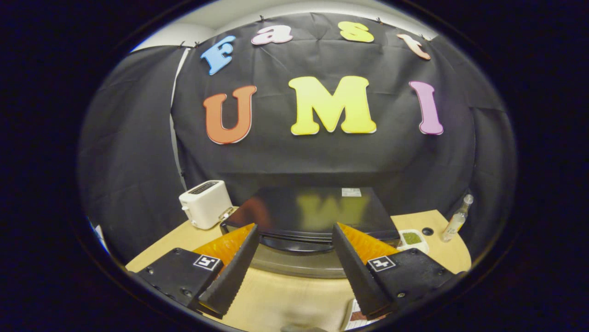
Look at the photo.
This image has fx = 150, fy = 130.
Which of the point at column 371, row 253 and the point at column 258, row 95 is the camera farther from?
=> point at column 258, row 95
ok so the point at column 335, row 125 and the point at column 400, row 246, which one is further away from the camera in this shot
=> point at column 335, row 125
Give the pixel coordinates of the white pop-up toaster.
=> column 205, row 210
